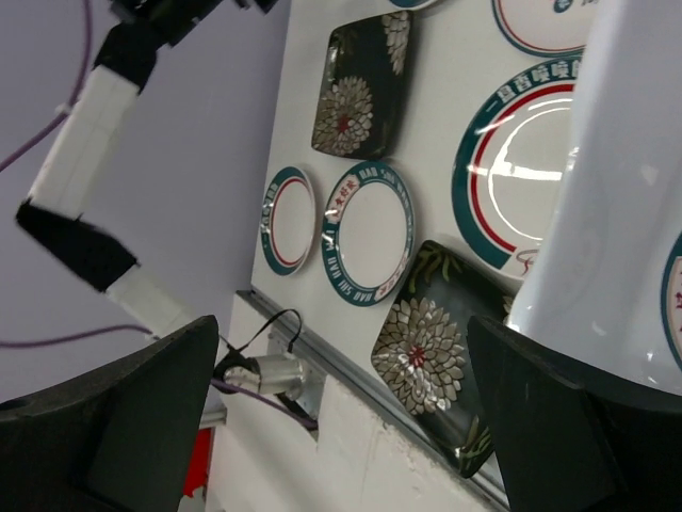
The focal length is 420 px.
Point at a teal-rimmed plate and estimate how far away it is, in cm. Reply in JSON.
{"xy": [288, 212], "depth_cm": 78.1}
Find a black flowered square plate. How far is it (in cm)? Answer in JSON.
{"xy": [420, 354], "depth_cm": 50.6}
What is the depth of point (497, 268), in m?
0.415
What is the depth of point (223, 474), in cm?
100.2
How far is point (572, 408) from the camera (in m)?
0.080
